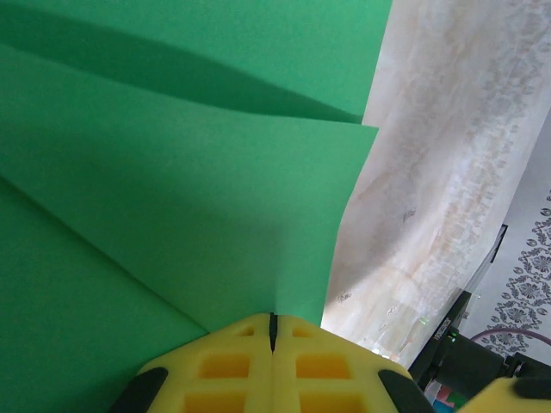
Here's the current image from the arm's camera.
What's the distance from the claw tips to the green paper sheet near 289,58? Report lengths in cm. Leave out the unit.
7.0

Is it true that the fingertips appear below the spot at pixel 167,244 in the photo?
yes

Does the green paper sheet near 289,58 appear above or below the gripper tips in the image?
above

